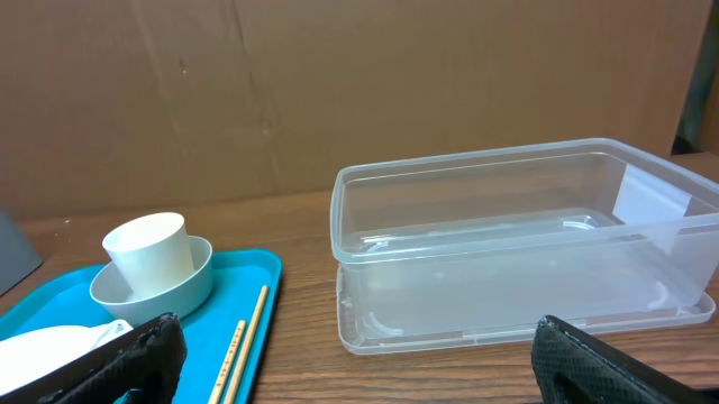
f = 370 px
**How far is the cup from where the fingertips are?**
313 mm.

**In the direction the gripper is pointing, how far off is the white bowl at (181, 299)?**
212 mm or so.

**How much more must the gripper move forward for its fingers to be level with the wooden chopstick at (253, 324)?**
Around 197 mm to go.

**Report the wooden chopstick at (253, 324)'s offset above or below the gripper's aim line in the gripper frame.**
Shift 184 mm down.

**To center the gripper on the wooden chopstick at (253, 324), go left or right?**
left

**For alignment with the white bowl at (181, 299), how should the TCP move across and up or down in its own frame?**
Shift 174 mm to the left and 166 mm down.

